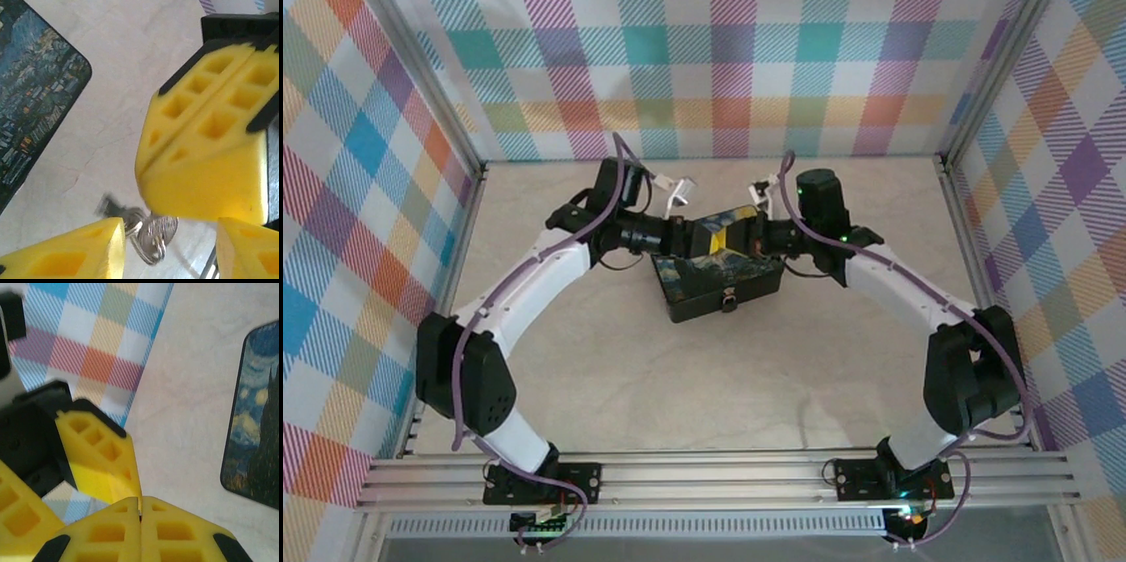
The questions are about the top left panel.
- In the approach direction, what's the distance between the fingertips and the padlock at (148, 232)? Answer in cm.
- around 21.8 centimeters
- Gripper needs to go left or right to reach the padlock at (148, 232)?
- left
